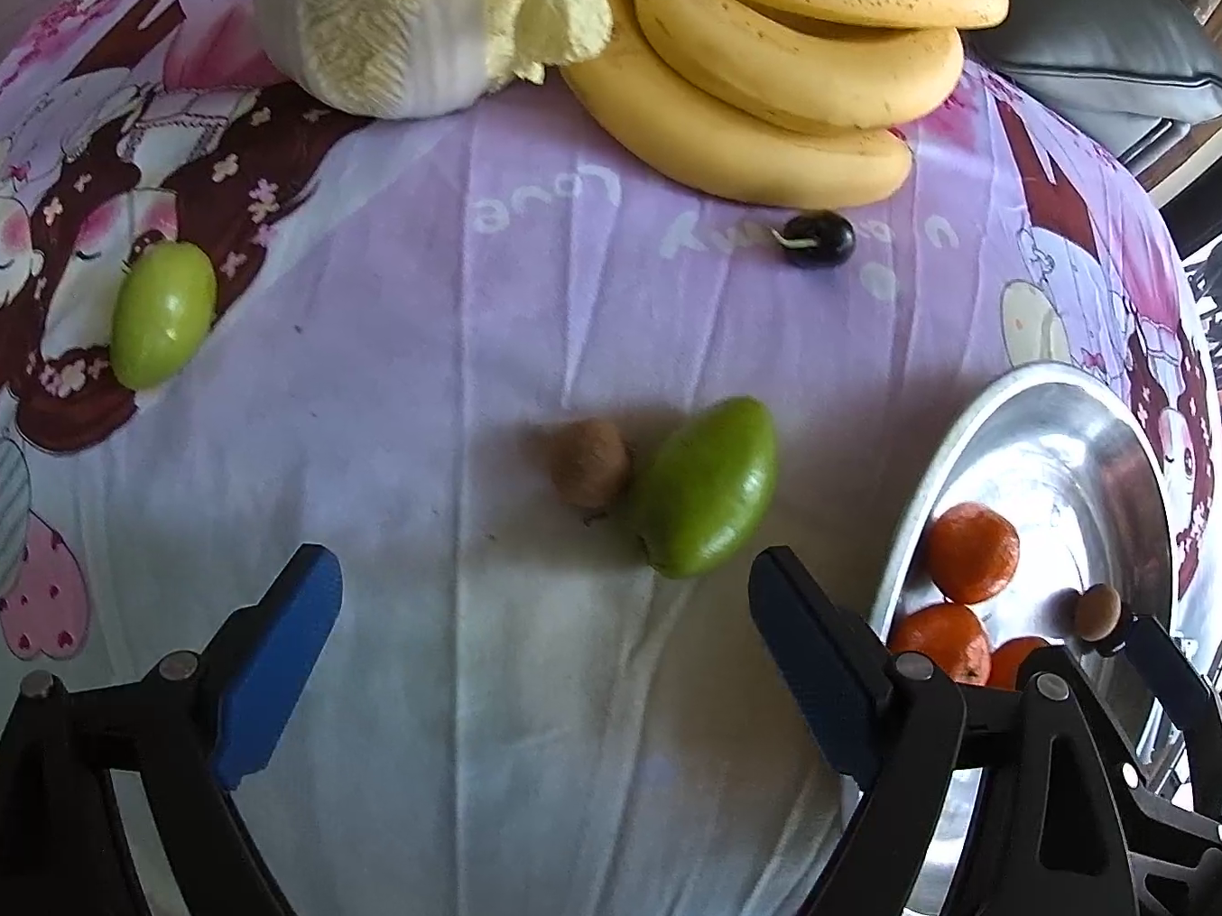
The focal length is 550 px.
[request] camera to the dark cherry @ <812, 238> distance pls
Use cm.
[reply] 17.1 centimetres
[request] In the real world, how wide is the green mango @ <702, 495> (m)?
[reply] 0.034 metres
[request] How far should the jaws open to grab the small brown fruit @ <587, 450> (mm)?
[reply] 22 millimetres
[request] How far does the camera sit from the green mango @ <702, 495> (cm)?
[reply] 13.6 centimetres
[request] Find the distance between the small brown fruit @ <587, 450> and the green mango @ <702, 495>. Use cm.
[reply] 3.3 centimetres
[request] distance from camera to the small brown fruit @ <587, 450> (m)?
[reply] 0.147 metres
